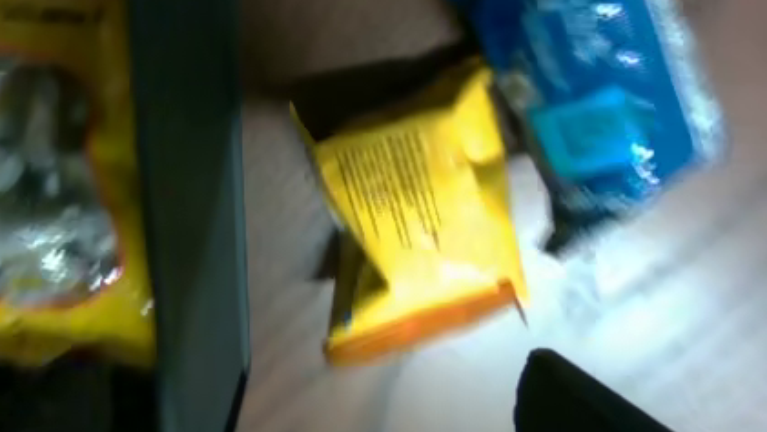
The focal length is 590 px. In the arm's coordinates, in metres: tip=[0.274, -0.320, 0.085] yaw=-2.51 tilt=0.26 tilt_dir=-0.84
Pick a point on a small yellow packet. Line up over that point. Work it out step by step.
Small yellow packet: pixel (423, 208)
Where the gripper would land: (311, 227)
Error right in the image ~ 0.028 m
Error up in the image ~ 0.016 m
Image right, in the arm's axes = (cos(yaw), sin(yaw)) = (cos(-2.51), sin(-2.51)) = (-0.807, -0.590)
Image up, in the arm's axes = (-sin(yaw), cos(yaw)) = (0.590, -0.807)
Move = error right * image right + error up * image up = 0.028 * (-0.807, -0.590) + 0.016 * (0.590, -0.807) = (-0.013, -0.029) m
Target = tip + move = (0.274, -0.320) + (-0.013, -0.029) = (0.261, -0.349) m
Length of the move = sqrt((-0.013)**2 + (-0.029)**2) = 0.032 m
Lined up before the move (within 0.02 m)? 0.032 >= 0.02, so no
